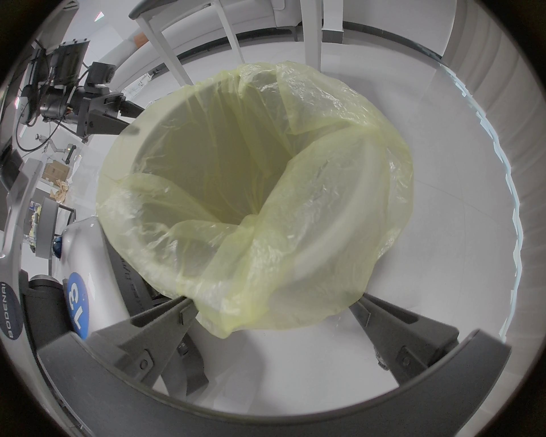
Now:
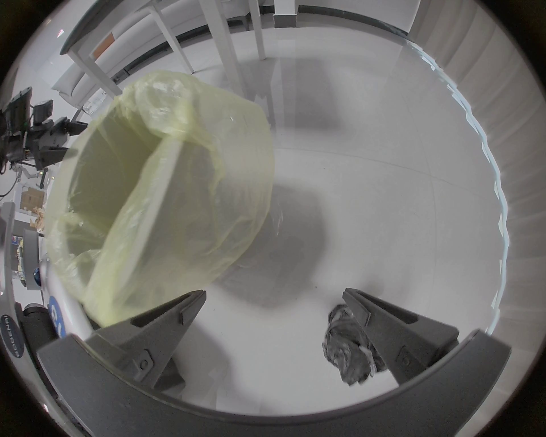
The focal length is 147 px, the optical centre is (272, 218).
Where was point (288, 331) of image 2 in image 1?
[334, 334]
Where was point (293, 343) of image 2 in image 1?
[337, 346]
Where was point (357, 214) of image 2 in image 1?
[406, 228]
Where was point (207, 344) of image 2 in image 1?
[244, 343]
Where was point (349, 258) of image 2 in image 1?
[397, 268]
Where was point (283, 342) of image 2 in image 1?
[328, 345]
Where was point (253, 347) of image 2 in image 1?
[295, 349]
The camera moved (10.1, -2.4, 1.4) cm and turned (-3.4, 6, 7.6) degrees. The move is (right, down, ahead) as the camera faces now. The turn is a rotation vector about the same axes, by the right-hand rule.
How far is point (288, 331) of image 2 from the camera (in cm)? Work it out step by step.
Match in image 1: (334, 334)
Lens distortion: too large to triangulate
Estimated depth: about 25.9 cm
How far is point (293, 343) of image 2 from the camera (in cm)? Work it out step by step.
Match in image 1: (337, 346)
Lens distortion: too large to triangulate
Estimated depth: about 25.3 cm
